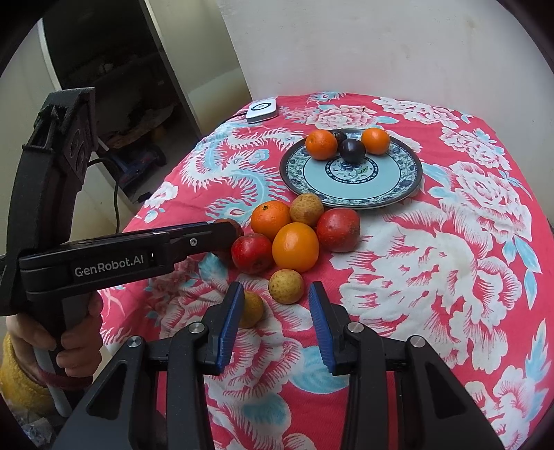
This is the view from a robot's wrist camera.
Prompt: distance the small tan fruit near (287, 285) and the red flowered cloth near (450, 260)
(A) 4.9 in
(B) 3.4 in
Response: (A)

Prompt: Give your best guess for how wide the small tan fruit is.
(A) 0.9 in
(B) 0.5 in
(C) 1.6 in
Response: (A)

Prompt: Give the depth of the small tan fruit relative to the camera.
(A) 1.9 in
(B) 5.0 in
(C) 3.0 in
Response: (B)

